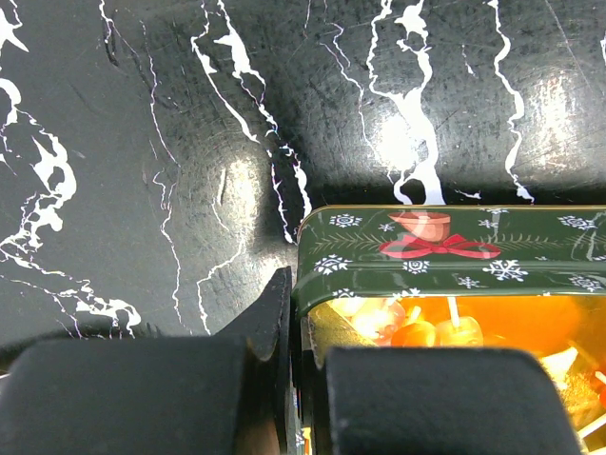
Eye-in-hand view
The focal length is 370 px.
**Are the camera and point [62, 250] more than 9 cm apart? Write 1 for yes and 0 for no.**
1

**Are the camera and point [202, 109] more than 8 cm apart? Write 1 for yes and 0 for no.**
1

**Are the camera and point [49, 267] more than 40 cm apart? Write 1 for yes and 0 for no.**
0

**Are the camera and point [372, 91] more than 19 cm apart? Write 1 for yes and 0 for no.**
0

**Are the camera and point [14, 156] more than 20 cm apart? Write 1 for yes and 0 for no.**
0

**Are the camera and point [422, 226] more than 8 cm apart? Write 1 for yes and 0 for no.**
1

